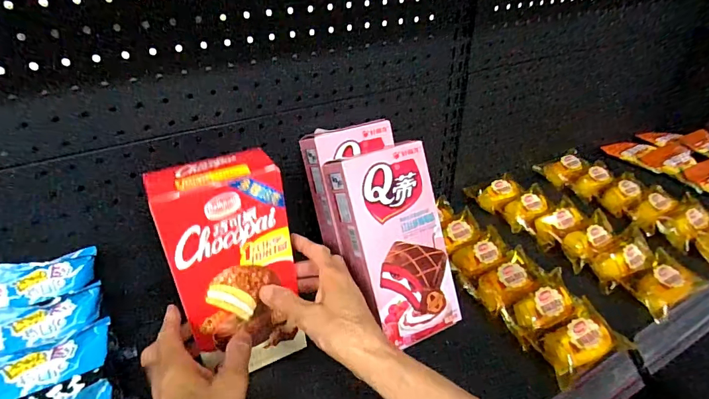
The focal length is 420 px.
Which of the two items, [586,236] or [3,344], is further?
[586,236]

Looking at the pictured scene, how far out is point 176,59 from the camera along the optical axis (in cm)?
43.2

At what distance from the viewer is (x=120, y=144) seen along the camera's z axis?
0.443 metres

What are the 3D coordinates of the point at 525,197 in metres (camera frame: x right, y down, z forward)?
(0.296, -0.004, 0.725)

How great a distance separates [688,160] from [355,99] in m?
0.712

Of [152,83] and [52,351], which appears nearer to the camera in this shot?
[52,351]

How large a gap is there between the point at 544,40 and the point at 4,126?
71.7cm

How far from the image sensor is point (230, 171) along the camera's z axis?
395 millimetres

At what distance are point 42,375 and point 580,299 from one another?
585mm

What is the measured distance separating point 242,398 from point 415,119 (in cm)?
43.9

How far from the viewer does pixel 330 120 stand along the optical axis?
55.1 centimetres

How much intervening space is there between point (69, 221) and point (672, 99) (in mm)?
1154

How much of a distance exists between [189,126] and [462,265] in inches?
15.93

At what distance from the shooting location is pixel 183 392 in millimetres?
329

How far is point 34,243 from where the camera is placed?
0.441 meters

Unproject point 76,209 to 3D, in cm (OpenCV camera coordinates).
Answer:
(-29.8, 1.1, 44.8)

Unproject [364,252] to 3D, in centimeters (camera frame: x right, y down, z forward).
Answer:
(1.1, 5.9, 46.7)

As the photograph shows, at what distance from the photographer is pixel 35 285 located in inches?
16.65

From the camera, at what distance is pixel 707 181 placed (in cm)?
76.4

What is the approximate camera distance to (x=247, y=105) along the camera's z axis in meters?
0.488

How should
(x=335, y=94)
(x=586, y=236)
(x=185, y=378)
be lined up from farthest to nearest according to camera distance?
(x=586, y=236)
(x=335, y=94)
(x=185, y=378)

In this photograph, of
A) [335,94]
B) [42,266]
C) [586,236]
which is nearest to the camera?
[42,266]

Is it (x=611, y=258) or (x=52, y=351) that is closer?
(x=52, y=351)
